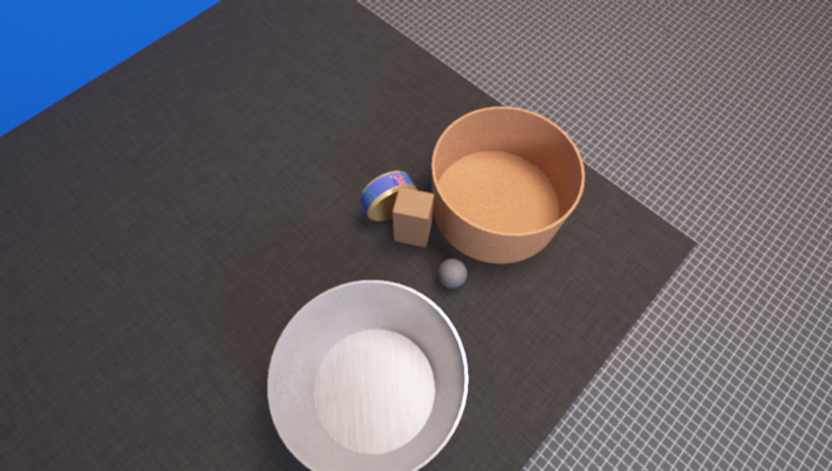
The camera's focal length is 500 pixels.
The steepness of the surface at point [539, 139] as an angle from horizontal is 88°.
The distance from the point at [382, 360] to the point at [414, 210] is 21.5 centimetres.
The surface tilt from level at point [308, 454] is 80°.
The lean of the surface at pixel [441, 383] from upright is 25°.
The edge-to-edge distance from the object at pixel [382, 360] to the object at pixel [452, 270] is 7.3 centimetres.
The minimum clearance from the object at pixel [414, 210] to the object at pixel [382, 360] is 10.8 centimetres.
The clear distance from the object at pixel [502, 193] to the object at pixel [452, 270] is 2.4 centimetres.
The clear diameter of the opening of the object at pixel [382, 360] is 22.7 centimetres.
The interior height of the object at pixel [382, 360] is 11.3 centimetres.
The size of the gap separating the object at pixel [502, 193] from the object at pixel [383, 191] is 2.3 centimetres.
